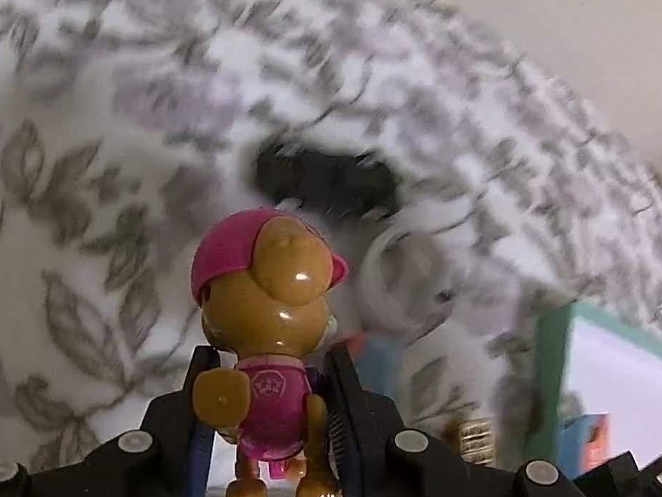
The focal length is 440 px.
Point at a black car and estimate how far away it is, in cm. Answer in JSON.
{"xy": [330, 183], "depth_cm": 21.1}
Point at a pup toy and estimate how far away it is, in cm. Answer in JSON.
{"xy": [266, 270], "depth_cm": 9.5}
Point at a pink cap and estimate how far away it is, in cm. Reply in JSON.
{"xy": [226, 248], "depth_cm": 10.1}
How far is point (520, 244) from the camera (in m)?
0.25
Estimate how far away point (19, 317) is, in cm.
17.2
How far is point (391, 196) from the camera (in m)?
0.21
